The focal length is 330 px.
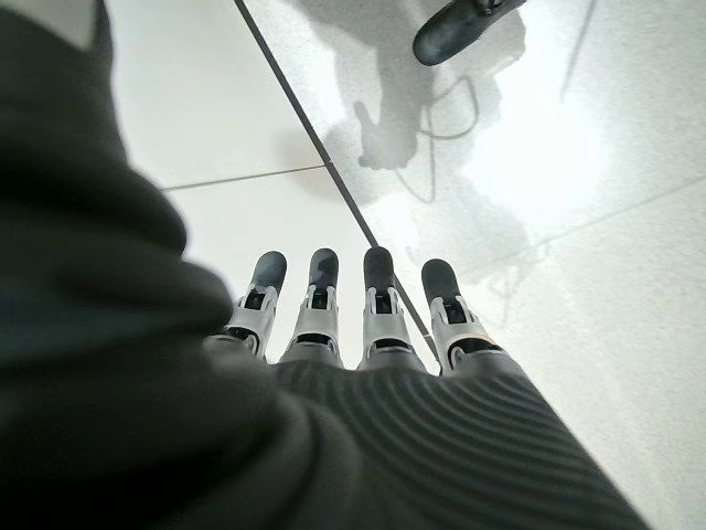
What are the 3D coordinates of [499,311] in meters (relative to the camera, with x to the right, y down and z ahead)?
(0.308, 0.079, 0.571)

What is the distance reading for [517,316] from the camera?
561mm

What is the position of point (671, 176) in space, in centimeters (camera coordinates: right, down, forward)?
(47.8, -12.4, 43.5)

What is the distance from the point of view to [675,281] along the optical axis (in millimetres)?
462

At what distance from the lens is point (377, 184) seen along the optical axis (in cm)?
59.5

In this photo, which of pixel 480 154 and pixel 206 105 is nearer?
pixel 206 105

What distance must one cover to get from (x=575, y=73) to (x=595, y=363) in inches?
17.69

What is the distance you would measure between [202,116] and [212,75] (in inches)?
3.25

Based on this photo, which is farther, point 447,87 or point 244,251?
point 447,87

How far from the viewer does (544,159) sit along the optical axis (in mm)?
487

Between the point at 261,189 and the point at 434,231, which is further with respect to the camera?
the point at 434,231

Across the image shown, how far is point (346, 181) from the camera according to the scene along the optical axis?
61.5cm

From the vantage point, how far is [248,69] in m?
0.48

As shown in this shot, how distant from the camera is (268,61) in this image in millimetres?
552

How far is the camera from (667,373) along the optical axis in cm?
49.3

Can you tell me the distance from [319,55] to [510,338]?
1.970 feet

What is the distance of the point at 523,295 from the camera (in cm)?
54.9

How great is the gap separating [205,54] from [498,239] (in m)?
0.51

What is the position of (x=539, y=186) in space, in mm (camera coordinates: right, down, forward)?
(331, -123, 498)

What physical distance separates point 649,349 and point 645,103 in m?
0.36

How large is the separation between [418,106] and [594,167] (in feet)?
0.89
